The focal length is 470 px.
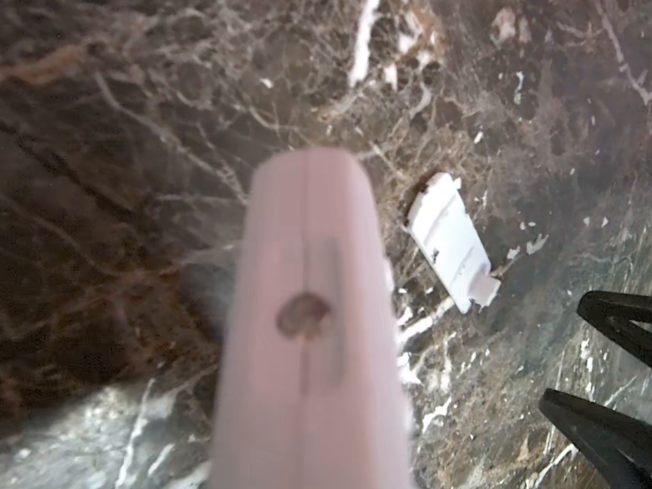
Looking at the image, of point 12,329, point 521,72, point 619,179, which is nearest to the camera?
point 12,329

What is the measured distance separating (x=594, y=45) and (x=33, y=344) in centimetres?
25.5

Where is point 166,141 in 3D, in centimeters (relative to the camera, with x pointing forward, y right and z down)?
(10.6, -3.5, -2.1)

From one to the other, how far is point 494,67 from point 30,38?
150 mm

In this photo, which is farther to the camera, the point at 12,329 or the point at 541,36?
the point at 541,36

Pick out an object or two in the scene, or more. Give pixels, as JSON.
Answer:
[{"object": "remote", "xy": [311, 381]}]

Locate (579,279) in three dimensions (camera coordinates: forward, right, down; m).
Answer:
(0.273, 0.154, 0.020)

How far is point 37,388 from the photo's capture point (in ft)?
0.332

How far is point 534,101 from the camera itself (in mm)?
199

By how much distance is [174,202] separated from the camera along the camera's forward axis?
11.0 centimetres

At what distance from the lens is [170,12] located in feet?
0.332

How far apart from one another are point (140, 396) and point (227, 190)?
5.1 cm

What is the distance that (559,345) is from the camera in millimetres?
275

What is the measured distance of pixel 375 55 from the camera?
0.138m

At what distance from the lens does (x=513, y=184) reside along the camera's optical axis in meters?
0.203

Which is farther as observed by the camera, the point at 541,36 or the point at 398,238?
the point at 541,36

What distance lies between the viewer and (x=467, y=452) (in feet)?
0.752

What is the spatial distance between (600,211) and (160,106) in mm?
264
